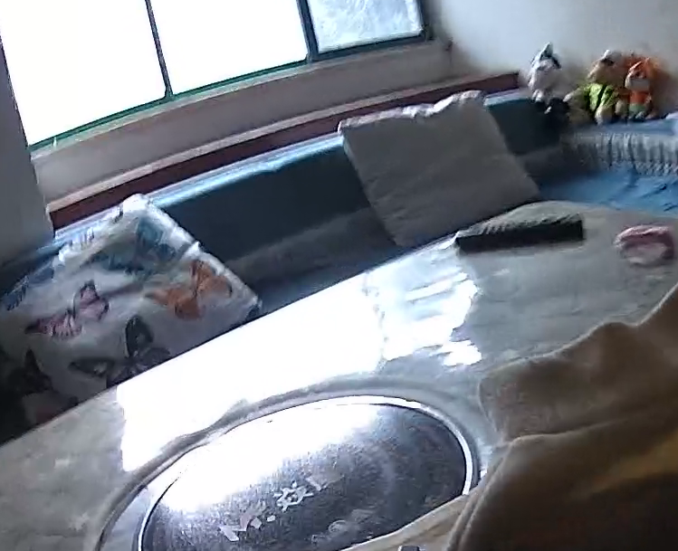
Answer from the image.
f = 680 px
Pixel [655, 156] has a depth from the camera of 2148 millimetres.
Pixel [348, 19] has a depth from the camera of 3116 millimetres.
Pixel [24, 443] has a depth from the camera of 625 millimetres.
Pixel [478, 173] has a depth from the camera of 2259 millimetres.
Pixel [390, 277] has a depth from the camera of 794 millimetres.
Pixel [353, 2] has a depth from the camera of 3118 millimetres.
